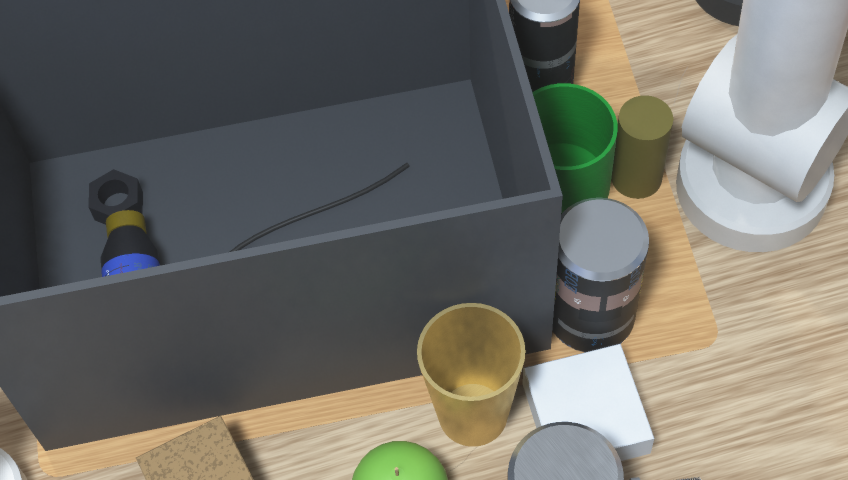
What depth does the camera see the spot at [62, 233] at?
a. 117.2 centimeters b. 234.9 centimeters
a.
How far does the camera sit from the nut at [110, 188]?
a. 340.9 centimeters b. 579.3 centimeters c. 118.0 centimeters d. 200.6 centimeters
c.
If I'm looking through this camera, how far away is the can at [598, 273]?
a. 49.7 centimeters b. 100.1 centimeters c. 70.5 centimeters d. 142.0 centimeters
b.
If I drew a straight line from the spot at [94, 182] to the nut at [110, 188], how long would it be?
a. 11.8 centimeters b. 3.0 centimeters c. 1.5 centimeters d. 5.9 centimeters
c.
